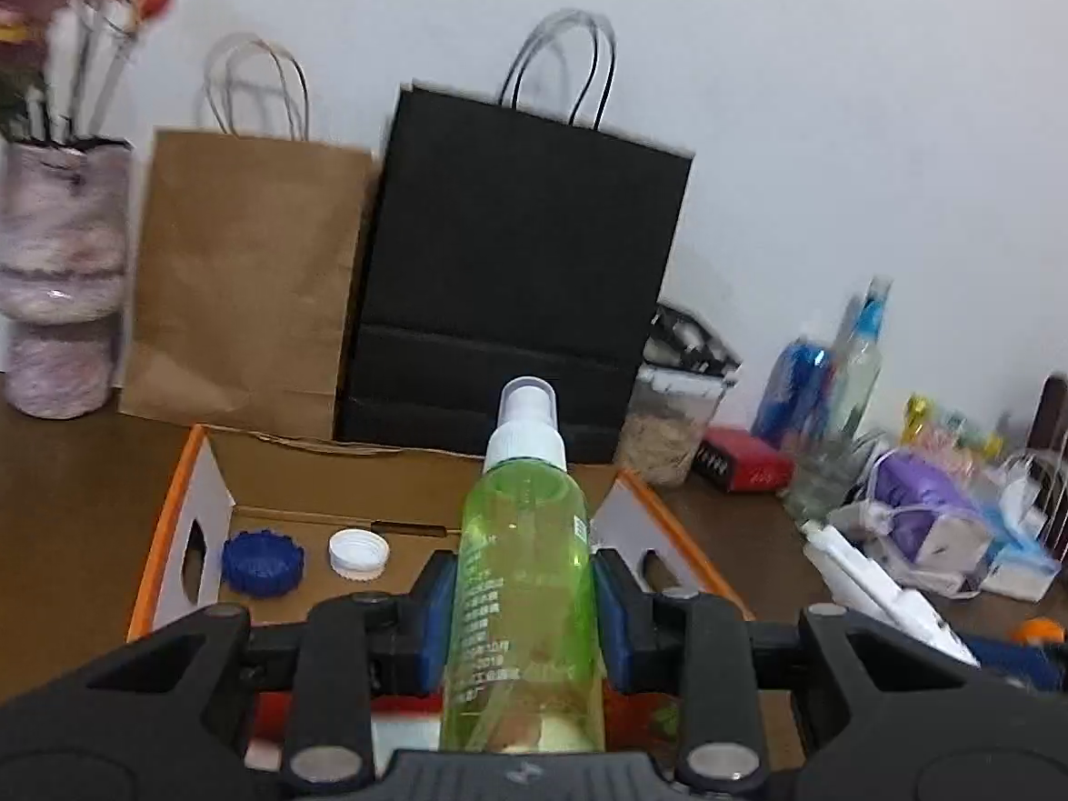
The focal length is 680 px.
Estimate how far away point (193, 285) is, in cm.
54.0
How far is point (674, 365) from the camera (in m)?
0.637
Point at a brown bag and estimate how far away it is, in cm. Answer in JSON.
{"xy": [255, 225], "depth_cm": 53.4}
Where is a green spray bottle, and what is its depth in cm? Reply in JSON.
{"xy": [523, 667], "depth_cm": 11.6}
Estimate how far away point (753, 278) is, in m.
0.738
